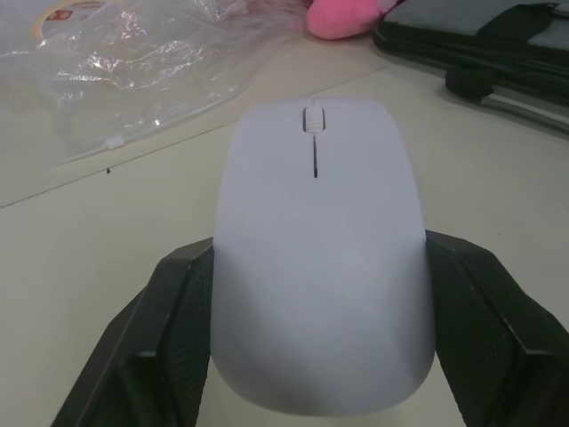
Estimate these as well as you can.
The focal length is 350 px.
Operator: Along the viewing direction, how far away is the mouse @ <319, 250>?
Robot: I'd say 8.6 centimetres.
Operator: Now determine: the spot at pixel <257, 224> or the spot at pixel <159, 20>, which is farther from the camera?
Robot: The spot at pixel <159, 20> is more distant.
Operator: How much distance separates the camera from the spot at pixel <89, 133>?
Robot: That's 26.0 centimetres.
Operator: From where this photo was taken, how far away is the spot at pixel <348, 402>?
Robot: The spot at pixel <348, 402> sits about 7.7 centimetres away.
Operator: how far apart the spot at pixel <89, 133> and the mouse @ <319, 250>
Robot: I get 24.4 centimetres.
Operator: Estimate the distance from the camera to the spot at pixel <194, 261>.
Robot: 7.7 centimetres.
